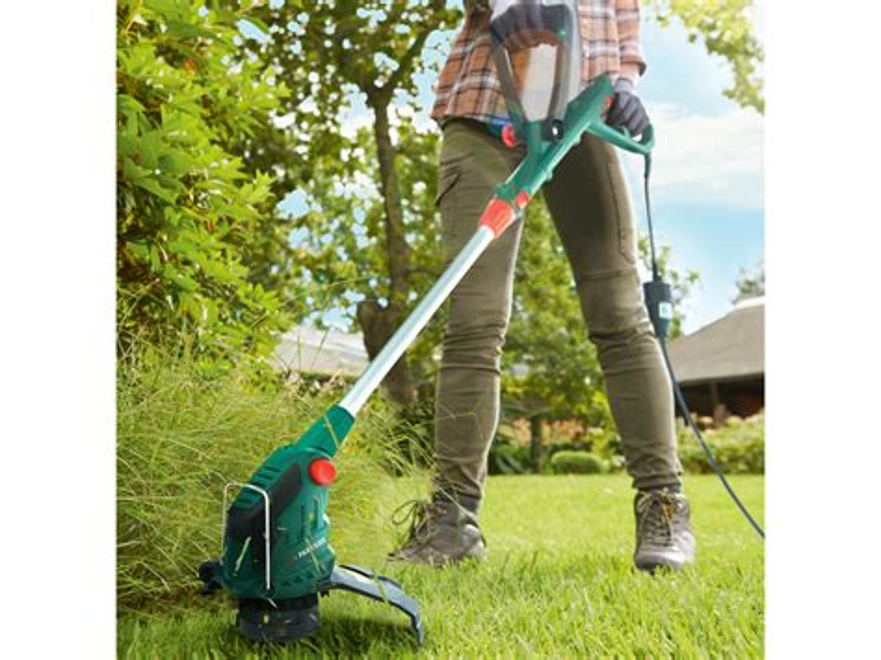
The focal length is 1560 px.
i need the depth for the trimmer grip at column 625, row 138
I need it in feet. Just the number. 9.7
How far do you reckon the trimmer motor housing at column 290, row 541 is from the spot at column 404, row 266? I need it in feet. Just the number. 5.6
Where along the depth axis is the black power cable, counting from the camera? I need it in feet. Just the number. 10.2
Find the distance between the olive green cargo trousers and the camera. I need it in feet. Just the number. 10.3
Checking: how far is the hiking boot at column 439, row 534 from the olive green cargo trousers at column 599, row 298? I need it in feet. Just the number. 1.9
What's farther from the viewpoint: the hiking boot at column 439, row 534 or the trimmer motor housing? hiking boot
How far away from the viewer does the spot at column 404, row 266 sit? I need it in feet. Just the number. 13.0
